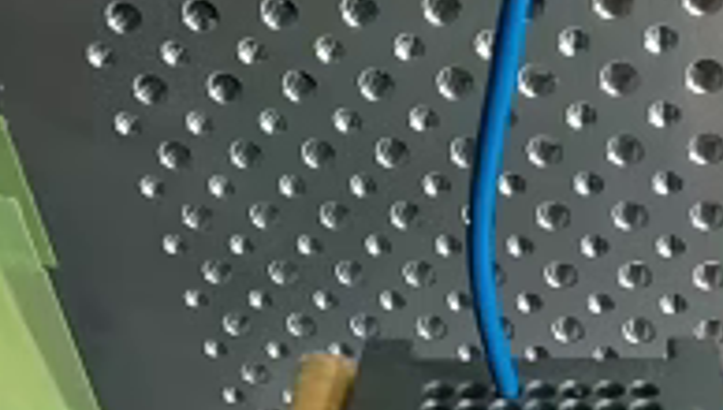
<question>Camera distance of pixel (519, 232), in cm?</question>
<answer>Around 29.4 centimetres.</answer>
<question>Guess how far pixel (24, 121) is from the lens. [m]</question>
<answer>The depth is 0.317 metres.</answer>
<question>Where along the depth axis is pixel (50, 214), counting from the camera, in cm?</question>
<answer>The camera is 33.6 centimetres from pixel (50, 214).</answer>
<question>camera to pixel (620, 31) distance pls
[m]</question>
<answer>Its depth is about 0.252 metres.</answer>
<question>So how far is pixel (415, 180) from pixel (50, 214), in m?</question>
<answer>Best guess: 0.110 metres.</answer>
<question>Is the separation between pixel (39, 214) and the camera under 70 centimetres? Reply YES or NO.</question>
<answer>YES</answer>
